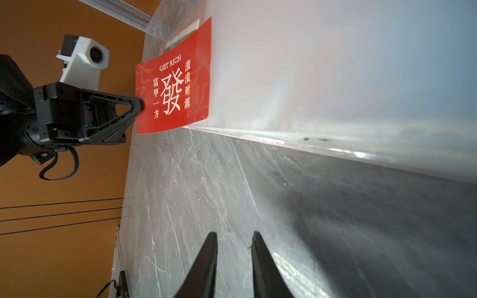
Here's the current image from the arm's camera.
What side-to-side motion aligns the claw with the red card?
A. 7.7 cm left
B. 7.7 cm right
-> A. 7.7 cm left
How much further along its pointing direction must the tool tip go to reach the level of the red card?
A. 25.6 cm
B. 9.6 cm
C. 15.6 cm
-> C. 15.6 cm
wrist camera vertical offset from the tool axis to the red card
A. 6.4 cm down
B. 6.4 cm up
-> B. 6.4 cm up
